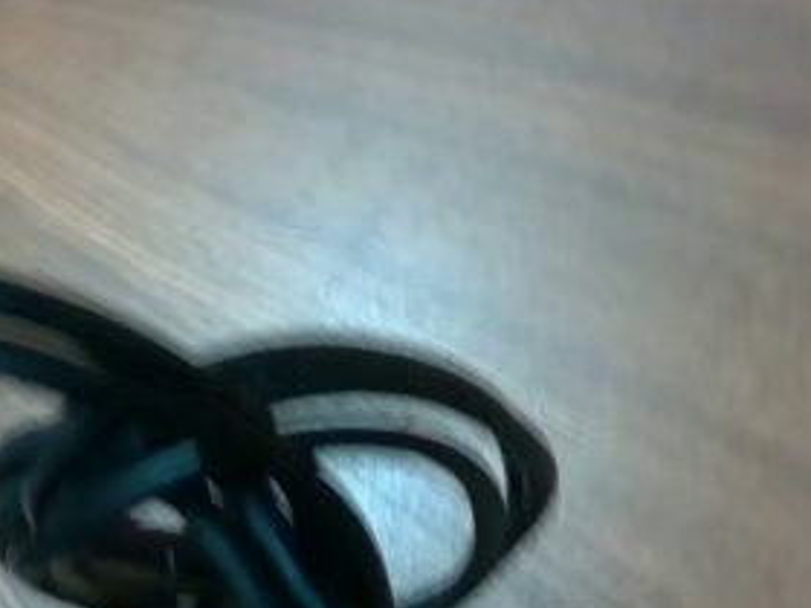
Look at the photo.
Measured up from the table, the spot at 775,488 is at 0 millimeters.
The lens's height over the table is 259 millimeters.
